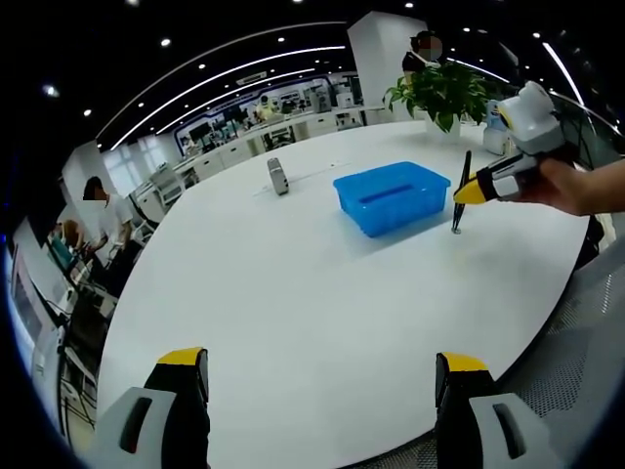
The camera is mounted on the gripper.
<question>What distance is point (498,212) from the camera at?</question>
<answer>Estimated at 26.6 cm.</answer>
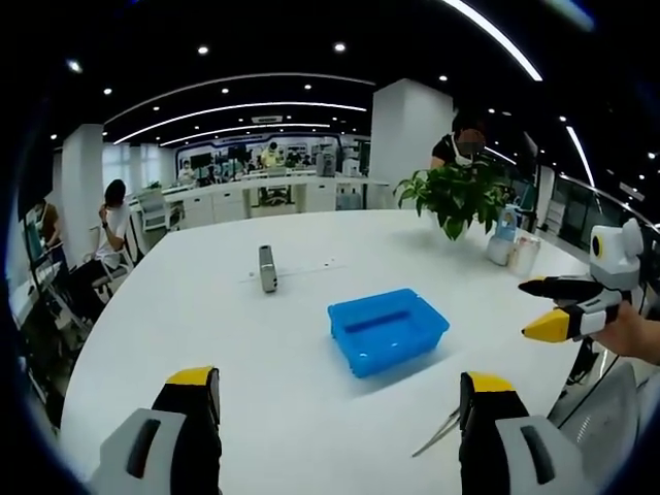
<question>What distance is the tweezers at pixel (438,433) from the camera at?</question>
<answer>Estimated at 19.3 cm.</answer>
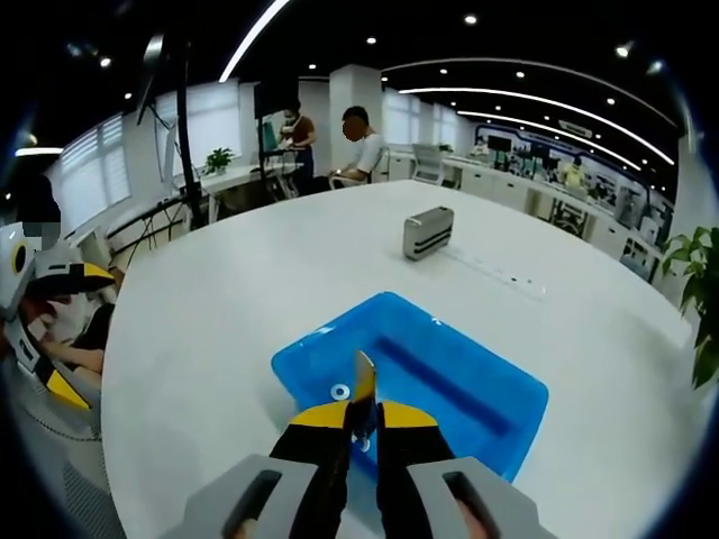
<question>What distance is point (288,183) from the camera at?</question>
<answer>Estimated at 211.0 cm.</answer>
